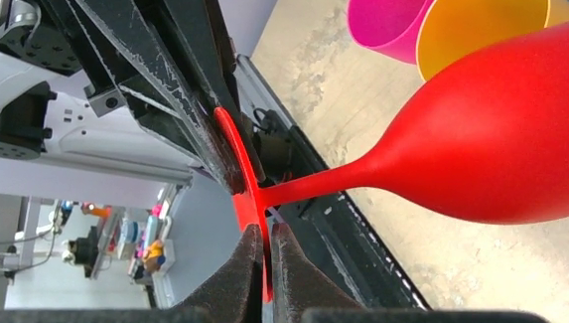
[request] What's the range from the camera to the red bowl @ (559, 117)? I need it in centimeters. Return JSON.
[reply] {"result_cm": 15.0}
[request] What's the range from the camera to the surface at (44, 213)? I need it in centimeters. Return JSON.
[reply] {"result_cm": 147.1}
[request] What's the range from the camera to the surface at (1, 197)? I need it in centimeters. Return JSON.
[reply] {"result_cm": 110.8}
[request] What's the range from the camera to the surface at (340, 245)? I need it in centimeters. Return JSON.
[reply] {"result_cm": 54.9}
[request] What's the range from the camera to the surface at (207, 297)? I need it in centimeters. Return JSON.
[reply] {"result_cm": 8.0}
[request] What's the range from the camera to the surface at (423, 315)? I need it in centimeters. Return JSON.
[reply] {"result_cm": 3.3}
